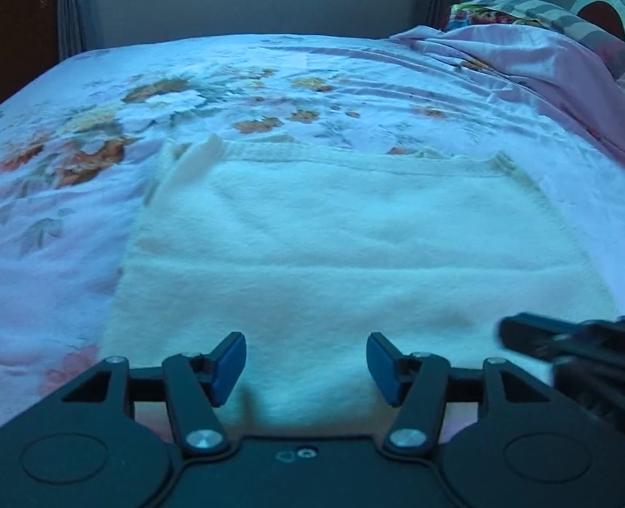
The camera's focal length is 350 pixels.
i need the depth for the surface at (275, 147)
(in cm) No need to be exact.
Roughly 33 cm from the viewpoint.
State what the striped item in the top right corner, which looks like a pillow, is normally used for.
Resting the head on
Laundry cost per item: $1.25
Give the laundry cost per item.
$1.25
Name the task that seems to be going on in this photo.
Folding or spreading out a pale cloth item
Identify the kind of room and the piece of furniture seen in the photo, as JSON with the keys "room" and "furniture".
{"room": "bedroom", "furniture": "bed"}
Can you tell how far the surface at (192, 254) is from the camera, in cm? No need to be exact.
Somewhere near 22 cm.
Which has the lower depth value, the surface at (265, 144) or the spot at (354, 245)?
Closer: the spot at (354, 245)
